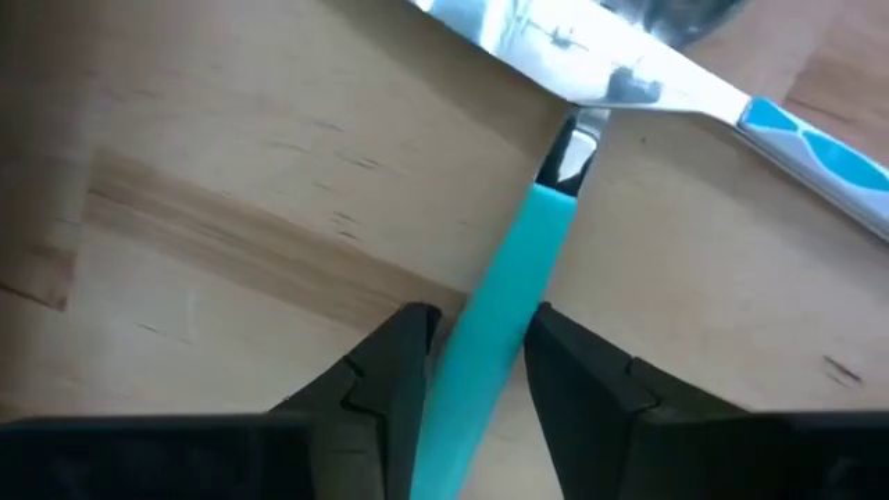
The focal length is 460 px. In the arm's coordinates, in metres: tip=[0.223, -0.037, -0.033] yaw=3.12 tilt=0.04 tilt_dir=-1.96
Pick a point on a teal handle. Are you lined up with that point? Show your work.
Teal handle: pixel (496, 327)
Spot straight below the gripper: (485, 326)
Error right in the image ≈ 0.001 m
Error up in the image ≈ 0.009 m
Image right, in the arm's axes = (cos(yaw), sin(yaw)) = (cos(3.12), sin(3.12)) = (-1.000, 0.022)
Image up, in the arm's axes = (-sin(yaw), cos(yaw)) = (-0.022, -1.000)
Move = error right × image right + error up × image up = 0.001 × (-1.000, 0.022) + 0.009 × (-0.022, -1.000) = (-0.001, -0.009) m
New position = tip + move = (0.223, -0.037) + (-0.001, -0.009) = (0.222, -0.046) m
Length of the move = √((-0.001)² + (-0.009)²) = 0.009 m
Lined up (within 0.02 m)? 0.009 < 0.02, so yes
